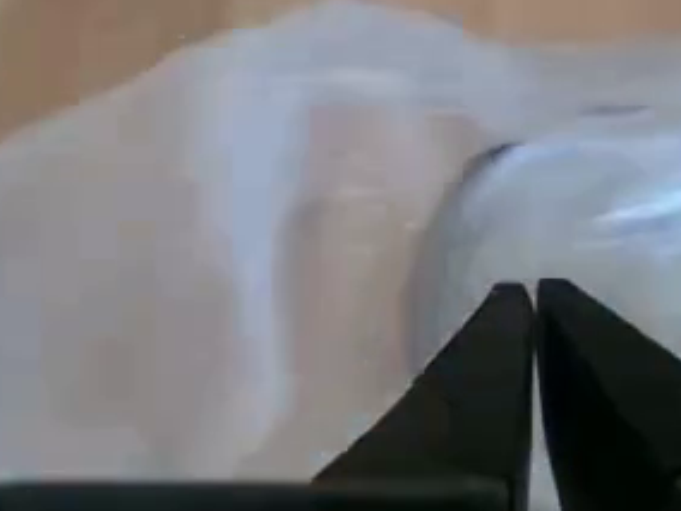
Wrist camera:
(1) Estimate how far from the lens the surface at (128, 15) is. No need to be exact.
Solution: 26 centimetres.
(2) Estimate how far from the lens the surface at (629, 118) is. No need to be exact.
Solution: 25 centimetres.
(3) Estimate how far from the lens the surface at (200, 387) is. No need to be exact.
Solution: 23 centimetres.
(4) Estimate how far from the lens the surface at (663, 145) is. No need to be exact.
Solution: 25 centimetres.
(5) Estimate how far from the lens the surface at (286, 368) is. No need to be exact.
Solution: 24 centimetres.
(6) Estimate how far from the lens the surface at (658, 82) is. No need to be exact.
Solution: 26 centimetres.
